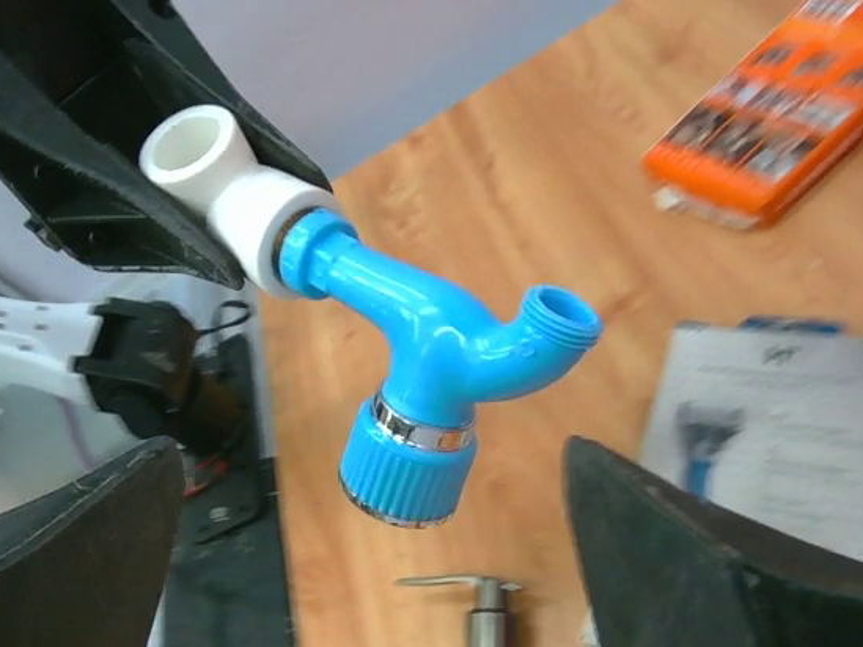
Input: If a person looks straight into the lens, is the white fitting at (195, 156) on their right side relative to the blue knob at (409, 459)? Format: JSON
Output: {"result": "yes"}
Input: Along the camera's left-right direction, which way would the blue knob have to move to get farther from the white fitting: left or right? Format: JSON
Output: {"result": "right"}
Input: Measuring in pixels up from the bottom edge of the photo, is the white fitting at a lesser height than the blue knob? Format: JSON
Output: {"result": "no"}
